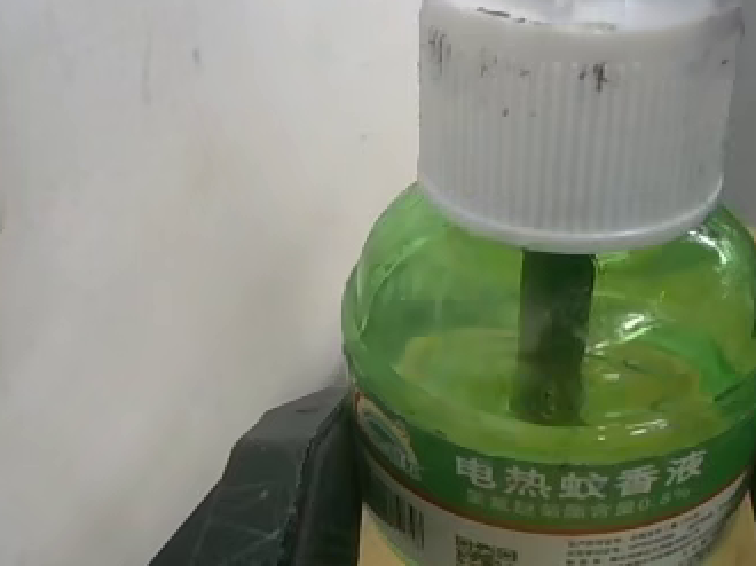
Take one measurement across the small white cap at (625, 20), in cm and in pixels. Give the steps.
Real size ~ 2.4 cm
Edge pixels: (422, 17), (740, 22)
Size in pixels = sqrt((740 - 422)**2 + (22 - 17)**2) = 318 px
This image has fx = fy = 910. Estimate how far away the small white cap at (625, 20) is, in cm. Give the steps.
Distance from the camera = focal length * real size / size in pixels = 910 * 2.4 / 318 = 6.9 cm
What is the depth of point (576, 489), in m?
0.07
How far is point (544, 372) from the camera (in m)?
0.07
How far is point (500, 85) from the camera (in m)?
0.07
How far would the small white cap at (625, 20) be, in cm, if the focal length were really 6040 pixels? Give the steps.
Distance from the camera = focal length * real size / size in pixels = 6040 * 2.4 / 318 = 45.6 cm
